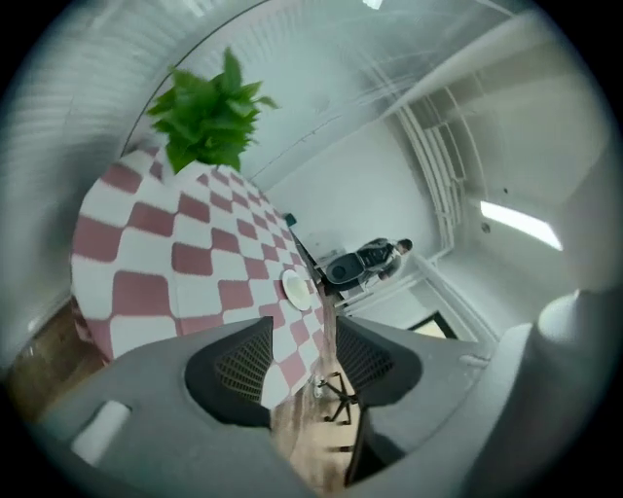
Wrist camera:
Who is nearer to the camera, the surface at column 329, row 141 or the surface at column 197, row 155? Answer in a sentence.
It looks like the surface at column 197, row 155 is nearer.
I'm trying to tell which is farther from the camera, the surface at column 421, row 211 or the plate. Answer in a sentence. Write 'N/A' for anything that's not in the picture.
The surface at column 421, row 211 is further away.
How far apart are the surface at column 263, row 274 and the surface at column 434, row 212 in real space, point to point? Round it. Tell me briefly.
Somewhere around 369 cm.
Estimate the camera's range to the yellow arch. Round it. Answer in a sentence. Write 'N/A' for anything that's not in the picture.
N/A
